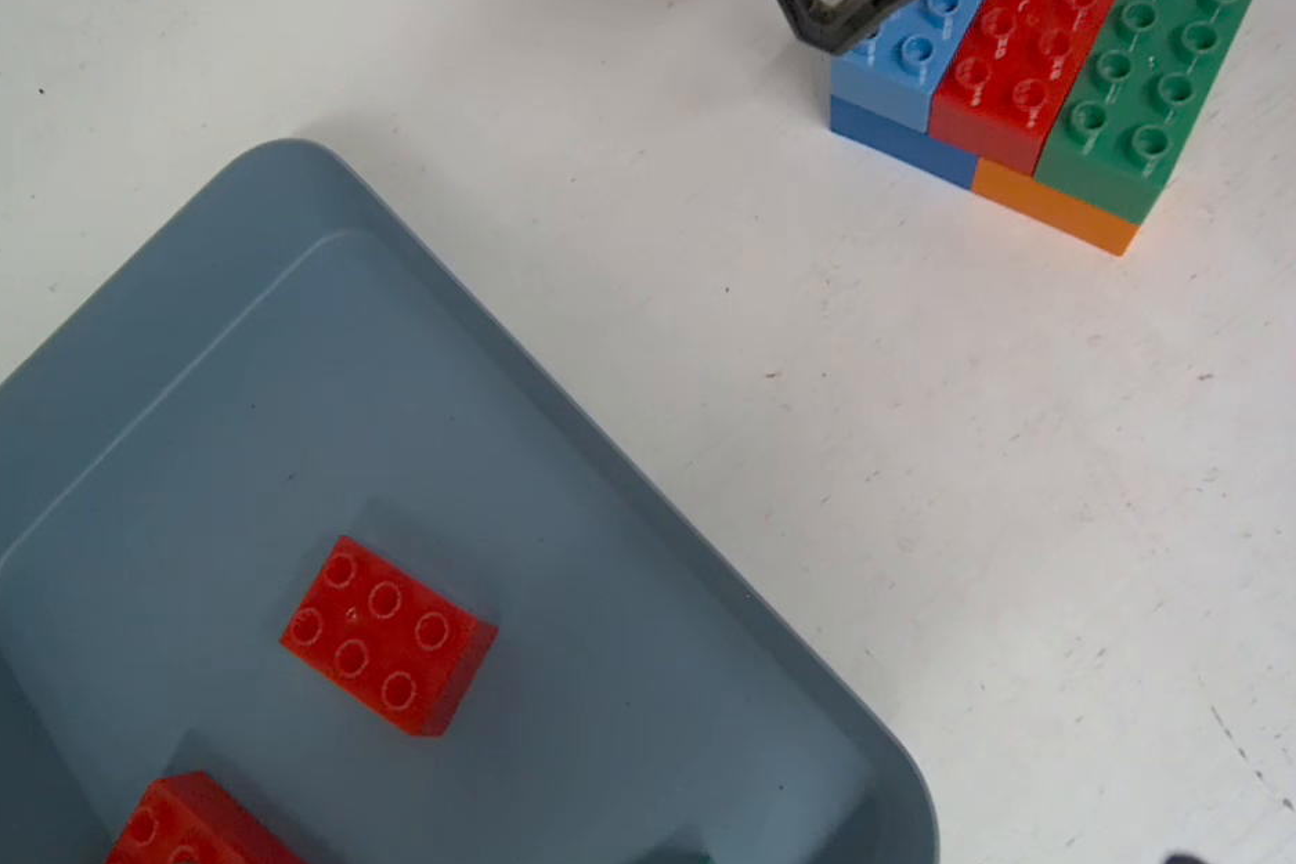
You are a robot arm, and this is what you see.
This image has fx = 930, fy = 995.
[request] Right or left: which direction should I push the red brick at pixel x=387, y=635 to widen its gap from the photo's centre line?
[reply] left
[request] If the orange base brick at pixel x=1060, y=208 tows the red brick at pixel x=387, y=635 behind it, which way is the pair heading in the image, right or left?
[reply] right
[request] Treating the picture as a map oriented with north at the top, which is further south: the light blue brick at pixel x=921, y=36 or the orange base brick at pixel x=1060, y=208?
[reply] the orange base brick
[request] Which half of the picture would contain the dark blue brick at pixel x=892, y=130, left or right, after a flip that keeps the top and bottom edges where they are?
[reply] left
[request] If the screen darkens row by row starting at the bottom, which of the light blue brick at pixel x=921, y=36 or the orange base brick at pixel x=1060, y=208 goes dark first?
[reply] the orange base brick
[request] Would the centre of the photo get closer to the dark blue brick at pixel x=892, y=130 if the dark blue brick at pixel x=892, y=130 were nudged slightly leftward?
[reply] yes
